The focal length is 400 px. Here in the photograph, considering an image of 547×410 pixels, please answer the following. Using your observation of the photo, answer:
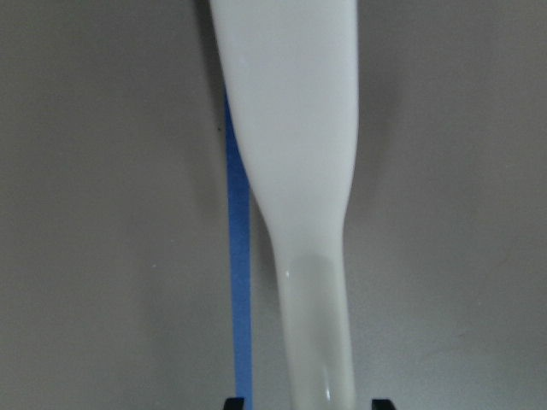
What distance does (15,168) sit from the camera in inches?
6.93

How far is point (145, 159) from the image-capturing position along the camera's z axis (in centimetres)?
17.5

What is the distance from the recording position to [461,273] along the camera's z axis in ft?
0.671

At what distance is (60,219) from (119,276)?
0.040 meters

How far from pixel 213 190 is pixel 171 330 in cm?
8.8

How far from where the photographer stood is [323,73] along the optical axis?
137 mm

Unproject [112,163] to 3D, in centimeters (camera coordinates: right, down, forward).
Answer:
(-7.2, -1.8, 17.6)

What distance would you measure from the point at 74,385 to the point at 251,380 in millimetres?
105

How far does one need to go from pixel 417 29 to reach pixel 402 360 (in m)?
0.178

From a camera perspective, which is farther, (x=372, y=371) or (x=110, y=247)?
(x=372, y=371)

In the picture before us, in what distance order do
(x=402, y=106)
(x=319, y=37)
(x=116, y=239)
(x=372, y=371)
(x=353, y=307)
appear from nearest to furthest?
(x=319, y=37)
(x=402, y=106)
(x=116, y=239)
(x=353, y=307)
(x=372, y=371)

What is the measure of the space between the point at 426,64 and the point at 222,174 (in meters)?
0.098

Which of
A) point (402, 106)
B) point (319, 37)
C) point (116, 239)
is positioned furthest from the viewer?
point (116, 239)

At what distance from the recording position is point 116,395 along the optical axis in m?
0.238

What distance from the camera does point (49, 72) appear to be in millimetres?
159

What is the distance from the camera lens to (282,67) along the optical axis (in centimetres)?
13.5

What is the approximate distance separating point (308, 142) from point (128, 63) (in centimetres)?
8.0

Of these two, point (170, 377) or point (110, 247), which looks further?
point (170, 377)

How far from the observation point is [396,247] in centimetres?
19.7

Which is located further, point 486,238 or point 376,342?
point 376,342

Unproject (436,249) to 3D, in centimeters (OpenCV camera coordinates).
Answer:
(8.1, 2.3, 19.8)

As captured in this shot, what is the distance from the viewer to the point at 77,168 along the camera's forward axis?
0.177m

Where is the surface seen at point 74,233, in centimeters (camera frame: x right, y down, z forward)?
(-9.6, 1.4, 19.1)
